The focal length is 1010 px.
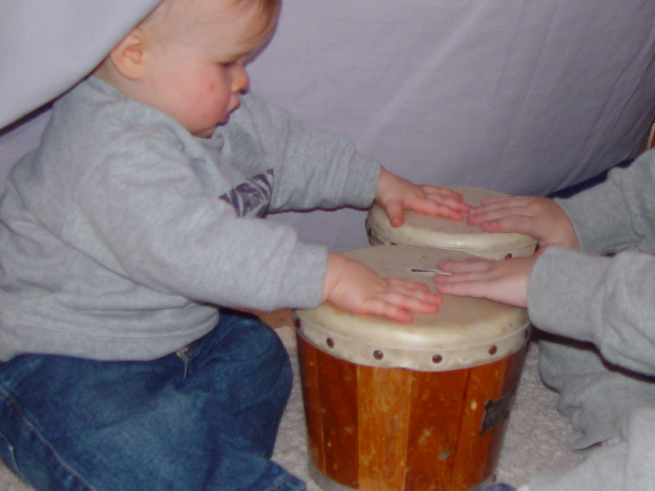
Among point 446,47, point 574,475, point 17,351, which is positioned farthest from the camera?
point 446,47

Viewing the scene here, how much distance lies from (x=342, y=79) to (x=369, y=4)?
0.34 feet

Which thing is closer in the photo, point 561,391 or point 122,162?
point 122,162

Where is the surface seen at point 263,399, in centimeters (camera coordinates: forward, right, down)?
(106, -6, 16)

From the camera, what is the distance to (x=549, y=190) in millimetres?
1489

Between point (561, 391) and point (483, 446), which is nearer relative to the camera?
point (483, 446)

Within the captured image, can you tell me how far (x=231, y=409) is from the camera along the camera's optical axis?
1.02 meters

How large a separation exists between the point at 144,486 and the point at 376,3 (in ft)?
1.80

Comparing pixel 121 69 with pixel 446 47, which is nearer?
pixel 121 69

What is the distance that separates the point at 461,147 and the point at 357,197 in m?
0.22

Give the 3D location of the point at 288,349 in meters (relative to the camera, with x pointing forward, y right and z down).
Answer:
(1.26, -0.05, 0.13)

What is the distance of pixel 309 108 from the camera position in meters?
1.16

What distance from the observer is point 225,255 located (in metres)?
0.87

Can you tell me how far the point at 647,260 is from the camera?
34.2 inches

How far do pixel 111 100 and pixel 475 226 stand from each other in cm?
39

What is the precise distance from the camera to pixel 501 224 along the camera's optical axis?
41.4 inches

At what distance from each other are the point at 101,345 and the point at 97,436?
0.09 meters

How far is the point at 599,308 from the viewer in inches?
34.4

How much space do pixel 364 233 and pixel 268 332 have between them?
29cm

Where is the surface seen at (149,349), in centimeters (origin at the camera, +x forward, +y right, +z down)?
(99, -17, 10)

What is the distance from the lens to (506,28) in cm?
117

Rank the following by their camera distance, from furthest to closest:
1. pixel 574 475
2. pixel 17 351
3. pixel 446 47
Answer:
pixel 446 47
pixel 17 351
pixel 574 475

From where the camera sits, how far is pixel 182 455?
907 mm
